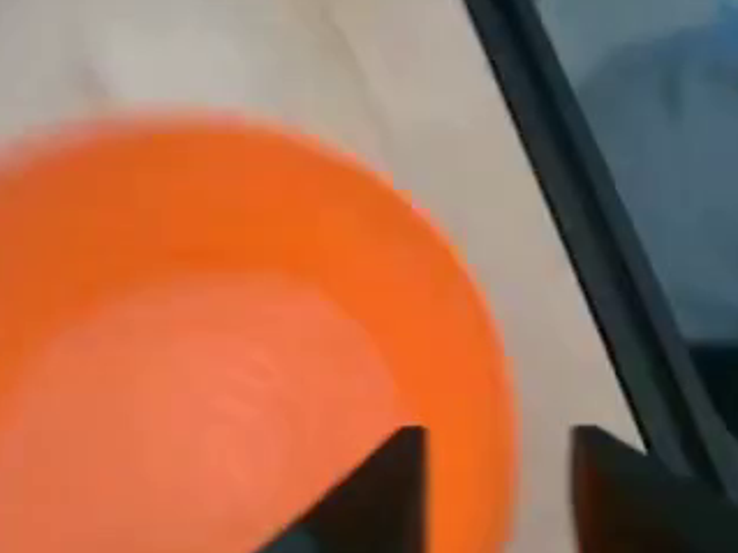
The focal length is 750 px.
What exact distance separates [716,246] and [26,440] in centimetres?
39.0

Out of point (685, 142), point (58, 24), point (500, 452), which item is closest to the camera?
point (500, 452)

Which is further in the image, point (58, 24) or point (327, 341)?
point (58, 24)

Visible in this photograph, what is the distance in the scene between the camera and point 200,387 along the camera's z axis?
15.4 centimetres

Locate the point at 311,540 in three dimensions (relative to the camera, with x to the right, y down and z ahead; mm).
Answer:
(-5, 25, 70)

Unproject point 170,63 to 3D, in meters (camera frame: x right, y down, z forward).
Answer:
(-0.049, -0.052, 0.195)

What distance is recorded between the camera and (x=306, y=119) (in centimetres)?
19.0

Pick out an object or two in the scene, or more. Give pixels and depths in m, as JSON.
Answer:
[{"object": "orange bowl", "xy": [130, 375], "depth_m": 0.154}]

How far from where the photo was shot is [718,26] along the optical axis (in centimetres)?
47.4

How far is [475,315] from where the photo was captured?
14.7 centimetres

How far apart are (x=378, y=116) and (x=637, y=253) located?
72mm

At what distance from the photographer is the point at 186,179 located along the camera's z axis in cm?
15.4

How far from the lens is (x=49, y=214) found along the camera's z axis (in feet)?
0.50

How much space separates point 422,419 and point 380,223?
4.0 centimetres

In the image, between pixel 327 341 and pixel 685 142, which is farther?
pixel 685 142

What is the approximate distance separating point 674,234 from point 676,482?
0.38m

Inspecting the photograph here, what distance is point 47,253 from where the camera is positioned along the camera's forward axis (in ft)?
0.50

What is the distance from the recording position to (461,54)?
0.20 meters
